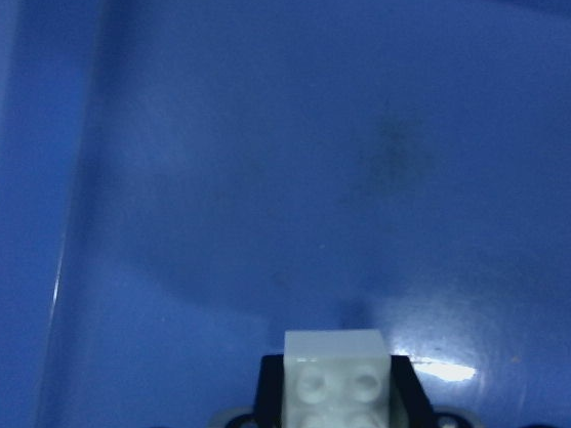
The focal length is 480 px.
Query: In three-dimensional space, how far apart are the point at <514, 133> and the point at <283, 13>? Answer in mm. Return JSON.
Result: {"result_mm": 94}
Query: How far is the point at <461, 97> from where the picture was taken? Answer in mm. Return JSON.
Result: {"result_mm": 169}
Query: Camera-to-point at <283, 13> range? Answer in mm. Return JSON.
Result: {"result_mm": 168}
Query: Tell me if the point at <184, 332> is beyond 140 millimetres from the camera. Return JSON.
Result: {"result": true}
Query: Check whether the distance from the camera to the point at <514, 133> exceeds 360 millimetres. Return JSON.
Result: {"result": false}
